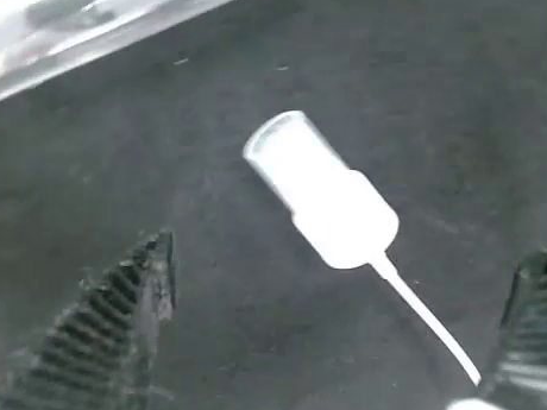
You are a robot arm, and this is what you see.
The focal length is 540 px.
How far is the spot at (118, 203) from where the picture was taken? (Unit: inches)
6.0 in
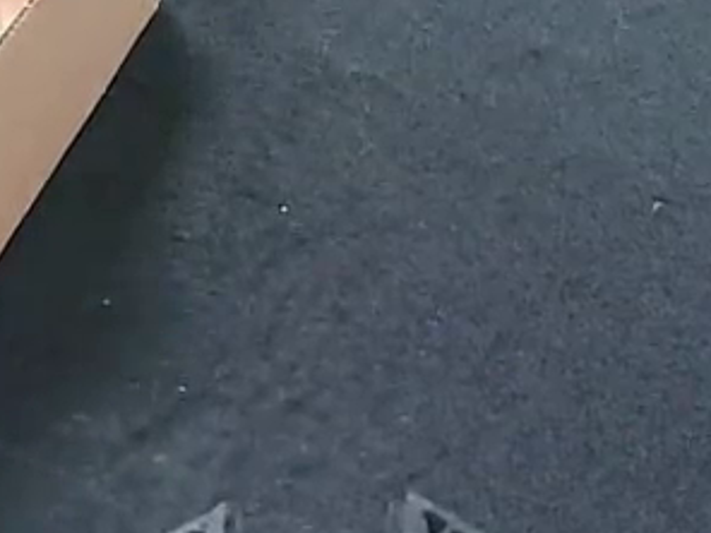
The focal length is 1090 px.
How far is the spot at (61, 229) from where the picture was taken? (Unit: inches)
12.4 in
